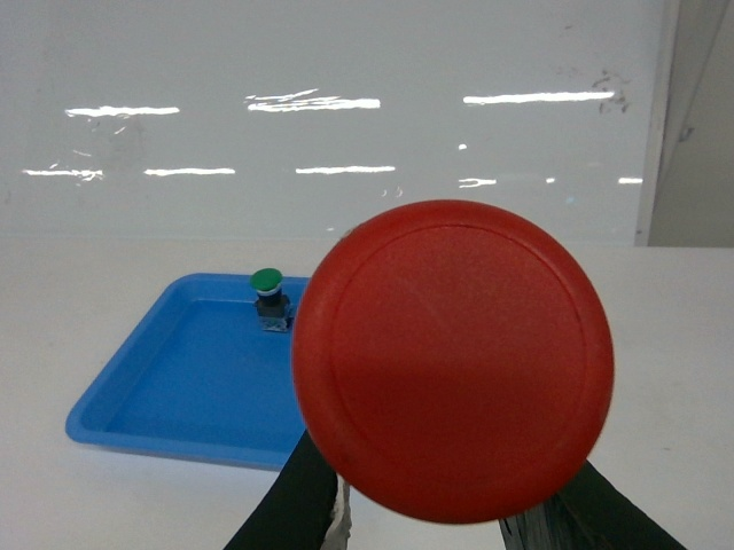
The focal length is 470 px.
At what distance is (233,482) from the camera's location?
416 millimetres

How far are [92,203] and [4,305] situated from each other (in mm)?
220

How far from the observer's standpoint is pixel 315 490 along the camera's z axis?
68 mm

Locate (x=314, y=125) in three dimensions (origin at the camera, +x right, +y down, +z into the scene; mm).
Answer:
(-92, -242, 700)

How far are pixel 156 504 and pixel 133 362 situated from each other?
0.572 ft

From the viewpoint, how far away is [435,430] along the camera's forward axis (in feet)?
0.197

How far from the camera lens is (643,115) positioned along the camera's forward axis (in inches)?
25.41

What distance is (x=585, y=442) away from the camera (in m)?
0.061

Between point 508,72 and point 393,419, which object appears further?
point 508,72

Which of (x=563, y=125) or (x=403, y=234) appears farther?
(x=563, y=125)

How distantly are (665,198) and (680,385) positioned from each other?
0.341 meters

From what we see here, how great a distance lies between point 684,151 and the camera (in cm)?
65.4

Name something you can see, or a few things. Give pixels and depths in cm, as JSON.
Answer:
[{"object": "round red plastic push-button", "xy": [452, 358], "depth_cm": 6.1}]

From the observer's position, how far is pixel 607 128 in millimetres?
655

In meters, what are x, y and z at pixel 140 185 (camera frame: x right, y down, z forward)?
(-0.392, -0.166, 0.767)

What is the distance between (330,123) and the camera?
2.283 feet

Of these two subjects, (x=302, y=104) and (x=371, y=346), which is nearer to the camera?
(x=371, y=346)

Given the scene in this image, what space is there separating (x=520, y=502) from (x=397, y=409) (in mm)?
21
